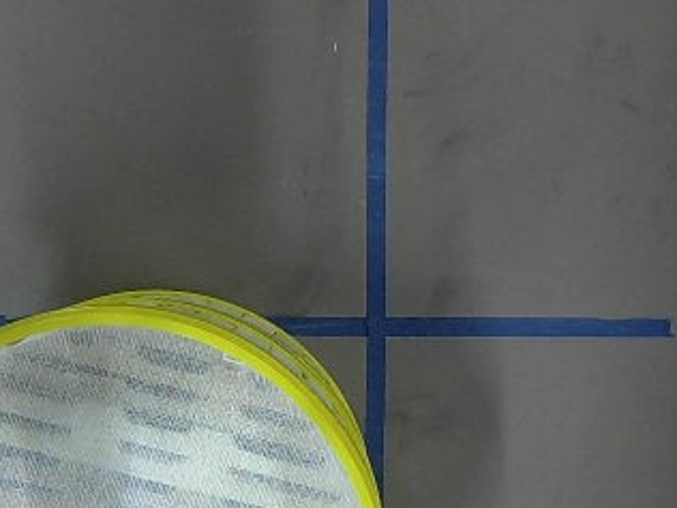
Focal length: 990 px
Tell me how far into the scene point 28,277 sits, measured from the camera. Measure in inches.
Depth: 20.1 inches.
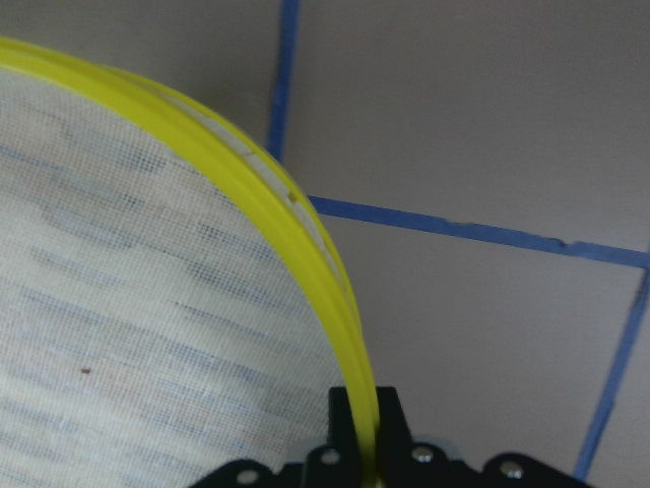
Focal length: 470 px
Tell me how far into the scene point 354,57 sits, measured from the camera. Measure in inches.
Depth: 10.2 inches.
